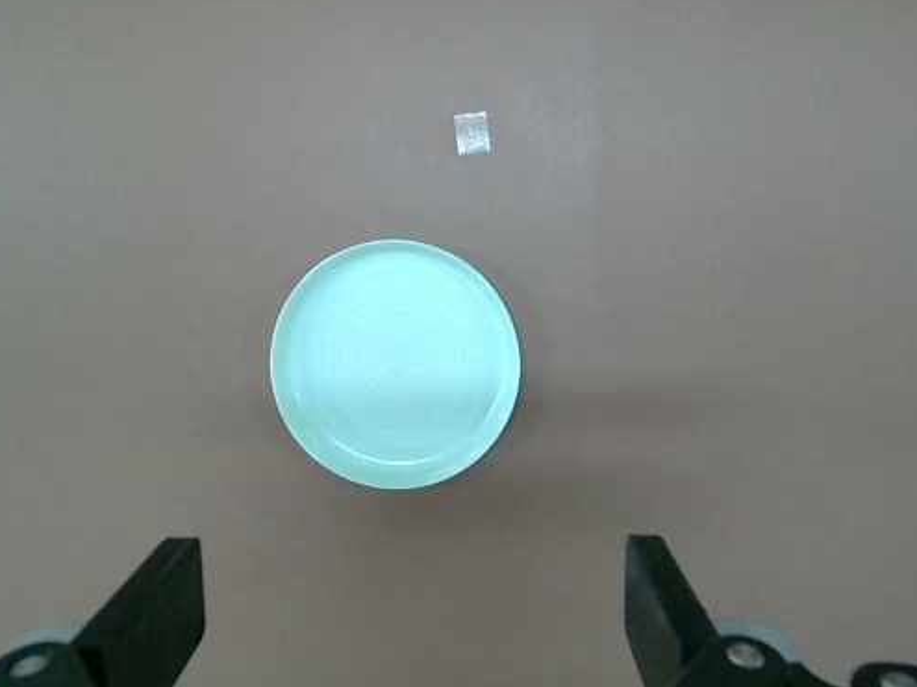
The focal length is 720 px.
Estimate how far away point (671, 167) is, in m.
0.52
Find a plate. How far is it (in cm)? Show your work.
Pixel: (393, 356)
Edges: (271, 363), (519, 363)
Size in pixels = 519 − 271 = 248 px
True size ≈ 18.6 cm
Distance = focal length × true size ÷ size in pixels = 720 × 18.6 ÷ 248 = 54.0 cm
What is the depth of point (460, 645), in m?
0.56
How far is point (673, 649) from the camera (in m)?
0.12
